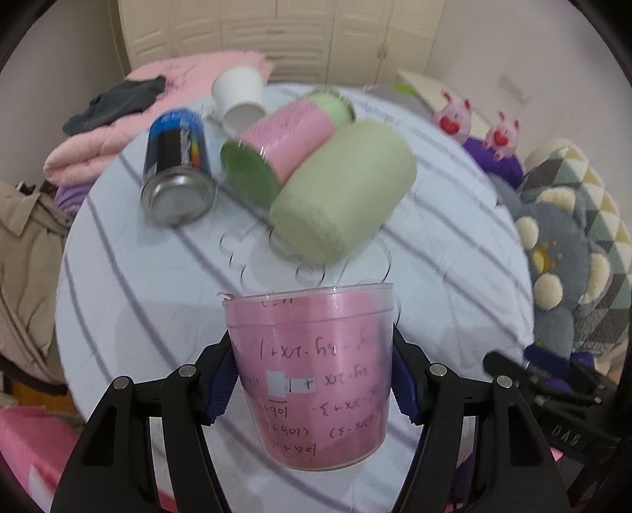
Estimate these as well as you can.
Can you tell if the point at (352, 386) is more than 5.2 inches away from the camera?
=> no
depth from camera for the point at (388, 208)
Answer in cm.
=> Maybe 16.9 centimetres.
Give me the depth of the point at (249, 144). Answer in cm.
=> Maybe 15.8 centimetres.
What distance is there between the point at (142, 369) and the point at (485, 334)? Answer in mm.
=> roughly 271 millimetres
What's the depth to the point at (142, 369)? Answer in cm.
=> It's about 13.2 centimetres away.
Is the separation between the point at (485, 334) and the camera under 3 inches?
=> no
